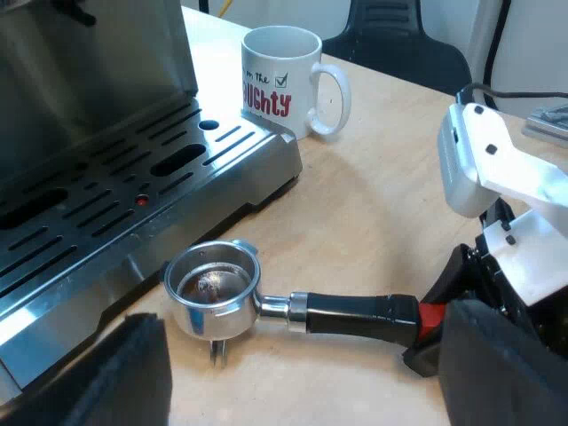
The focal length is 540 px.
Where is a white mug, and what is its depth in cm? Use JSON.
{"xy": [284, 80], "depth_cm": 52.5}
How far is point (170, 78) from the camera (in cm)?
50.7
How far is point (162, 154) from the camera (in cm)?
44.8
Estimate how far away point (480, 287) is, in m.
0.320
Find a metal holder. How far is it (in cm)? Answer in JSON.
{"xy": [213, 288], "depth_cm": 35.0}
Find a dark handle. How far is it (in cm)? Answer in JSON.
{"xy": [351, 313], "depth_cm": 34.1}
